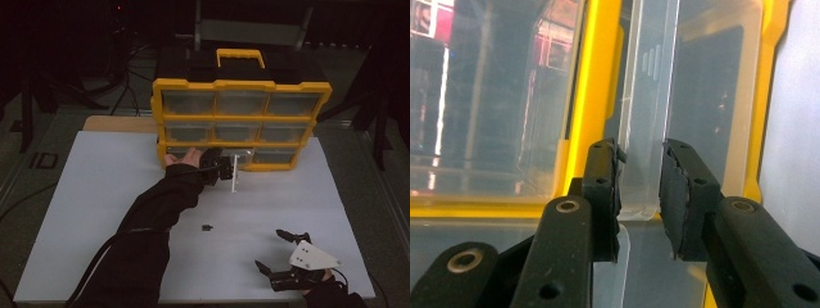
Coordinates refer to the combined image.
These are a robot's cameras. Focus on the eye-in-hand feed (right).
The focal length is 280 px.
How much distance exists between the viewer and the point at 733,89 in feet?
0.491

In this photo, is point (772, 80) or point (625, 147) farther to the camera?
point (772, 80)

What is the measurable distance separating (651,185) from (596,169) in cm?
2.9

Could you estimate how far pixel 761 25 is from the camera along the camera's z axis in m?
0.148

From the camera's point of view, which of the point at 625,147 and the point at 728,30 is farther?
the point at 728,30

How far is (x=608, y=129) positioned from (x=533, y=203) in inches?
1.46

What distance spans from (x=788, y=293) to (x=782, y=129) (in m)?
0.133

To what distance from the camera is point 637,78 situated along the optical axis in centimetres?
9.6

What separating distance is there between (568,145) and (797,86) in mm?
130

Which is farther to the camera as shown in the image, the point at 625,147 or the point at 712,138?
the point at 712,138

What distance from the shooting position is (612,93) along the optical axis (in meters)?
0.096

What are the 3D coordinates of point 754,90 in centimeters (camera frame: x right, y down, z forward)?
(7.4, -3.4, 14.9)

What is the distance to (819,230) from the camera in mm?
136

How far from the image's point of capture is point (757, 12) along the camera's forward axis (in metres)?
0.147

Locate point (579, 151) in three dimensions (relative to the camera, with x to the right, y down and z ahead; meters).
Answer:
(-0.014, -0.001, 0.107)

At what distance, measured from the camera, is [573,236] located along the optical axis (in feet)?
0.205

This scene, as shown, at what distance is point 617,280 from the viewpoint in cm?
9.6

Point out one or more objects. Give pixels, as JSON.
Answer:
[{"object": "clear drawer handle", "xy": [647, 129]}]
